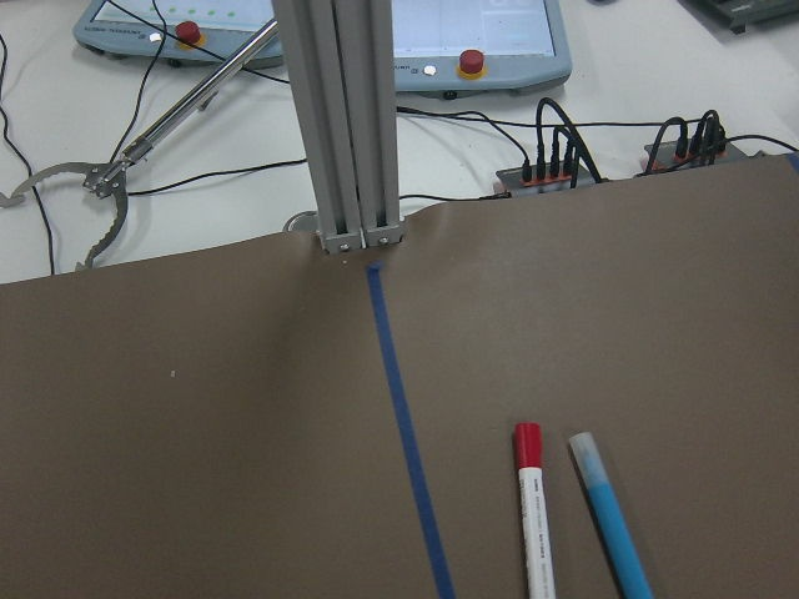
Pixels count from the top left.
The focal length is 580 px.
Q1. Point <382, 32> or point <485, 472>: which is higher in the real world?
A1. point <382, 32>

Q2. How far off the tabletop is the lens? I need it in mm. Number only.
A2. 399

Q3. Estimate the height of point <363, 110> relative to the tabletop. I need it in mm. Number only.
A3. 146

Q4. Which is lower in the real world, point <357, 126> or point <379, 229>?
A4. point <379, 229>

